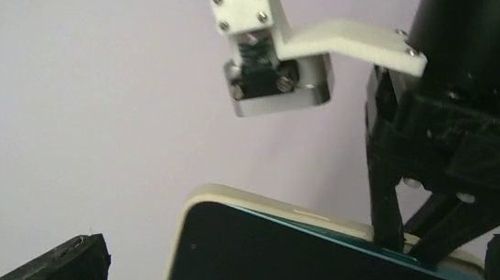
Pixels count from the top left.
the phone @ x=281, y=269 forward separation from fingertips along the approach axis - 65mm.
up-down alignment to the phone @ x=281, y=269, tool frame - 74mm down.
